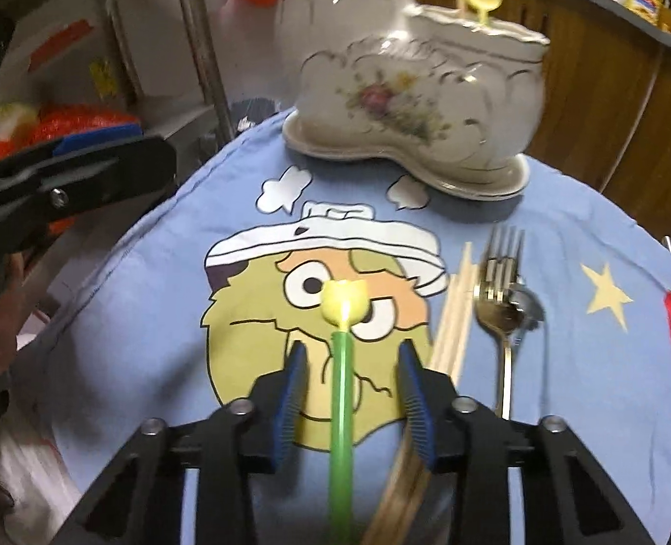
**Question:** Depth of the holder near x=418, y=86 from the viewer? Use a full sentence.
**Answer:** The distance between the lens and the holder near x=418, y=86 is 0.131 m.

**Question:** What's the distance to the surface at x=432, y=38 from the camera position? Use a full sentence.
**Answer:** The photo places the surface at x=432, y=38 at a depth of 0.110 m.

**Question:** What's the distance from my viewpoint to the surface at x=388, y=418? Use a full sentence.
**Answer:** The surface at x=388, y=418 is at a depth of 0.118 m.

**Question:** farther from camera: the surface at x=448, y=495 or the surface at x=158, y=432? Use a full sentence.
**Answer:** Out of the surface at x=448, y=495 and the surface at x=158, y=432, the one further from the camera is the surface at x=448, y=495.

**Question:** Depth ordering question: the surface at x=304, y=419 in front of the surface at x=564, y=430 relative to the camera?
**Answer:** No

